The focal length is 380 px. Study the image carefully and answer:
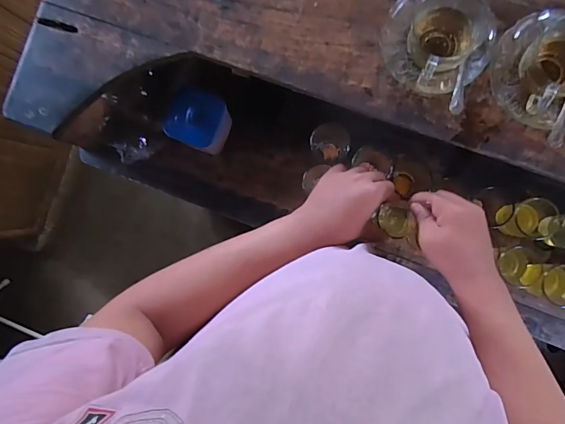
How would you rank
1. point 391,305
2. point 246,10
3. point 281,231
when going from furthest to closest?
point 246,10
point 281,231
point 391,305

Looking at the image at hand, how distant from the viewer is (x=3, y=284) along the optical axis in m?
1.408

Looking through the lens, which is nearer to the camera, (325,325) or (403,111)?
(325,325)

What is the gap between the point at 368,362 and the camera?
0.285 metres

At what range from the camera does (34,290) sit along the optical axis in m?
1.456

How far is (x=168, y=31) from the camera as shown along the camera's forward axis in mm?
554

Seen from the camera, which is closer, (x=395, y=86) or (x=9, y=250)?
(x=395, y=86)

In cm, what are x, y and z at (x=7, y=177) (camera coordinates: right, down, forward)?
(-94.4, -11.8, 131.0)

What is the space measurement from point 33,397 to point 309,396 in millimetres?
178

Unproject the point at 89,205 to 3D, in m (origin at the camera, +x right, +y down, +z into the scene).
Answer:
(-0.776, -0.027, 1.533)

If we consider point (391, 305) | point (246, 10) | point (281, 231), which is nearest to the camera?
point (391, 305)

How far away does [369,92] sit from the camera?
51.6cm

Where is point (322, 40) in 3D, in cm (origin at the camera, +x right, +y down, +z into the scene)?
(5.4, -23.5, 52.4)

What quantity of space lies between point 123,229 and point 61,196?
0.272m

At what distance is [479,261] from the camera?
449 millimetres

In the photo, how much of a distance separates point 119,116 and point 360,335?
0.549m

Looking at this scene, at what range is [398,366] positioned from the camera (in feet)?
0.947

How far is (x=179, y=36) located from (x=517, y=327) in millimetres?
577

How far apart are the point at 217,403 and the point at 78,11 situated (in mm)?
603

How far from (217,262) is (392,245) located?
0.320 m

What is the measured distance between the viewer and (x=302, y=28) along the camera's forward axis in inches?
20.71

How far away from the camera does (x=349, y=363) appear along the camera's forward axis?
28.0 cm

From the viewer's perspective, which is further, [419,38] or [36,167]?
[36,167]
